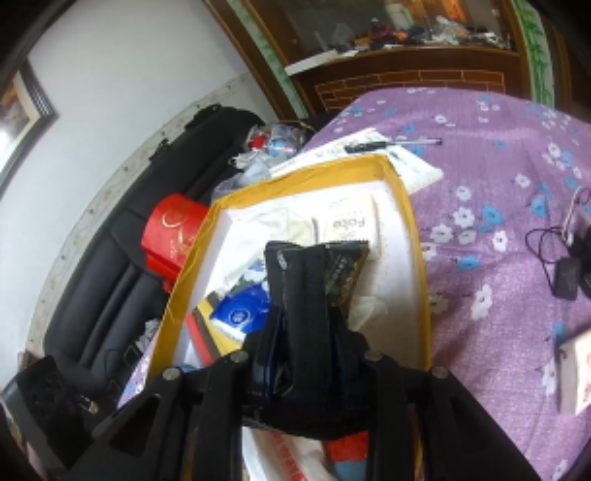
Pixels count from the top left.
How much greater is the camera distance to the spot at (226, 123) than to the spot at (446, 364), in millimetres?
About 928 millimetres
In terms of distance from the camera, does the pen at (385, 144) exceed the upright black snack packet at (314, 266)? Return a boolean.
True
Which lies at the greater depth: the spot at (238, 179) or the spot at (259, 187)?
The spot at (238, 179)
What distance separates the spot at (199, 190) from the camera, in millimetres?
About 979 millimetres
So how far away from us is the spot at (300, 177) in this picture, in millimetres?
About 244 millimetres
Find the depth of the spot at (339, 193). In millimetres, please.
About 230 millimetres
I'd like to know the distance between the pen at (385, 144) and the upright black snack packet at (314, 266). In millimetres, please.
About 255 millimetres
